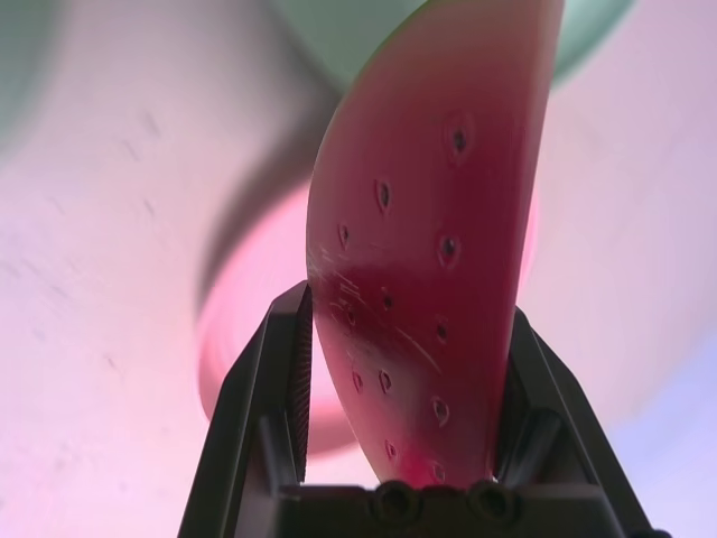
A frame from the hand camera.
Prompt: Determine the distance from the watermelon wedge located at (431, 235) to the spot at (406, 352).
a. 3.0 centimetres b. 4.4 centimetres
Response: a. 3.0 centimetres

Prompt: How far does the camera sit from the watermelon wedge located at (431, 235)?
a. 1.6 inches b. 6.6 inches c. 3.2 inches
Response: c. 3.2 inches

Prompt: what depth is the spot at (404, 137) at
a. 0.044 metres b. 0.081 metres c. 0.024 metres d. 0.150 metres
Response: b. 0.081 metres

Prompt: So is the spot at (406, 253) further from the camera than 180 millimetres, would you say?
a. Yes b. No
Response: b. No

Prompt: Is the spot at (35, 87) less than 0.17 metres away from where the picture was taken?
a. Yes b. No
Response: a. Yes

